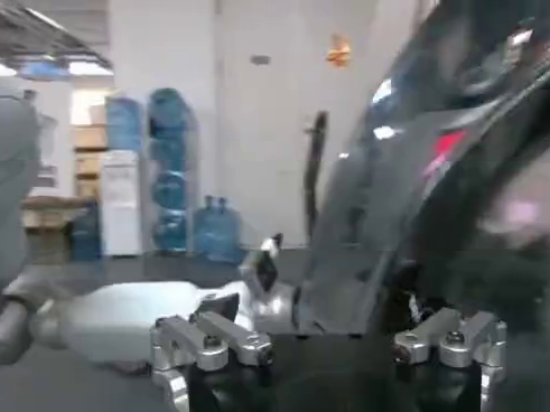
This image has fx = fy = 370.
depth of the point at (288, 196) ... 3.68 meters
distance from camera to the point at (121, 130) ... 3.70 meters
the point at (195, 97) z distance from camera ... 3.69 meters
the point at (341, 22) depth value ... 3.47 meters
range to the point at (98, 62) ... 3.94 meters
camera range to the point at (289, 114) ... 3.60 meters
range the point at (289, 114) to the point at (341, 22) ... 0.98 meters
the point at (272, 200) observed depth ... 3.70 meters
